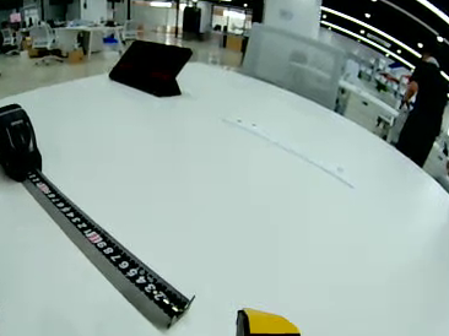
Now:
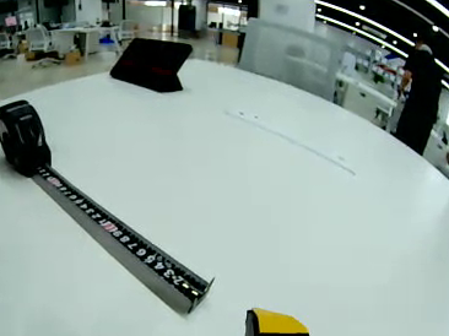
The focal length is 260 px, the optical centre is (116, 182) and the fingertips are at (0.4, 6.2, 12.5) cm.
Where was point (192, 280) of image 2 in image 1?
[173, 296]
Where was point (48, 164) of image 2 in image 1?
[38, 170]
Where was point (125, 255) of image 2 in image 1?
[108, 267]
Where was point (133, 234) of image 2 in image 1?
[116, 246]
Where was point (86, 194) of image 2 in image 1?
[73, 202]
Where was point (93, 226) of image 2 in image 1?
[78, 236]
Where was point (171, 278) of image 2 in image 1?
[151, 293]
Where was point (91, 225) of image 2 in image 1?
[76, 234]
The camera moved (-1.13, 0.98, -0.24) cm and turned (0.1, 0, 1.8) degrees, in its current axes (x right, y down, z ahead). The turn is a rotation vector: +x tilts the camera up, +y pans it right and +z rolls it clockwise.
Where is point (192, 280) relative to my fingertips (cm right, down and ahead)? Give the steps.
Match in image 1: (173, 296)
Lens distortion: large, but it mostly cancels out here
With the camera's turn undone = (173, 296) rotated by (-0.1, 0, -1.8) degrees = (177, 295)
Parallax in x = 177 - 192 = -15 px
Pixels from centre = 177 - 116 = 61 px
Depth = (focal length · move right - pixels from centre · move ahead) / parallax = (260 · (-1.13) - 61 · (-0.24)) / (-15) = (-293.8 - (-14.64)) / (-15) = -279.16 / (-15) = 18.6 cm
Right of the camera ≈ 5.9 cm
Down from the camera ≈ 7.7 cm
From the fingertips = (right, down, depth) - fingertips = (5.9, 7.7, 18.6) - (0.4, 6.2, 12.5) = (5.5, 1.5, 6.1) cm
Between the fingers? no
